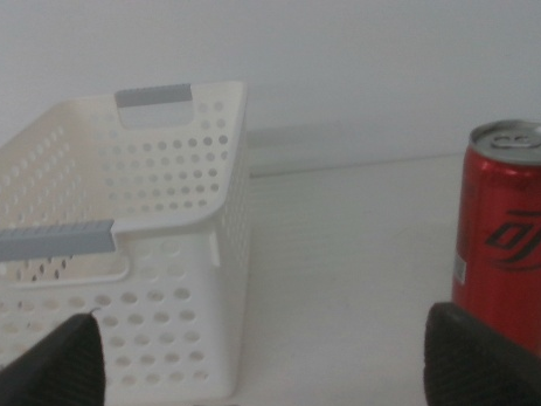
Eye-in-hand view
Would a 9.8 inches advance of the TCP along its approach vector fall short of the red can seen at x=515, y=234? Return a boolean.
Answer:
False
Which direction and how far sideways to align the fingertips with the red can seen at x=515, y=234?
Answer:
Right: 0.13 meters.
